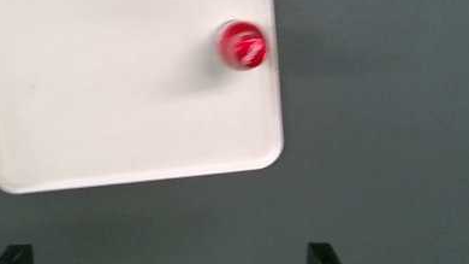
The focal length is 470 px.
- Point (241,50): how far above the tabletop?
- 15.1 cm
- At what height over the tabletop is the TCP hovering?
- 44.4 cm
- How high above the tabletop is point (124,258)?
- 0.0 cm
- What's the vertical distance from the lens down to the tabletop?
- 58.9 cm
